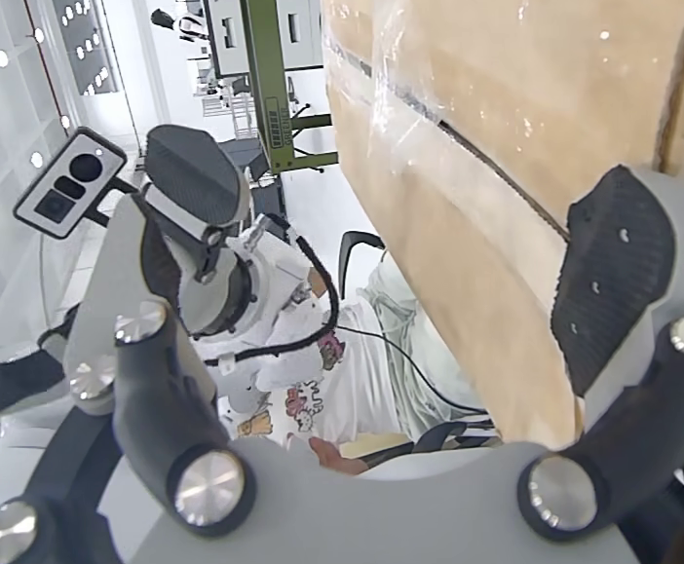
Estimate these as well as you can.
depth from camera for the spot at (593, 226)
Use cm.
From where the picture was taken, the spot at (593, 226) is about 8.5 cm away.
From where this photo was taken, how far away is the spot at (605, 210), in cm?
The spot at (605, 210) lies at roughly 8.3 cm from the camera.
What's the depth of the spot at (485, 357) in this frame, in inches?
From where the picture was taken, the spot at (485, 357) is about 8.4 in away.
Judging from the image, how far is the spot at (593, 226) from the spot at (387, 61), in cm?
The Euclidean distance from the spot at (593, 226) to the spot at (387, 61) measures 16.2 cm.
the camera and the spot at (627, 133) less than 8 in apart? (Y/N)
Y
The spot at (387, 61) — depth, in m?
The spot at (387, 61) has a depth from the camera of 0.212 m.
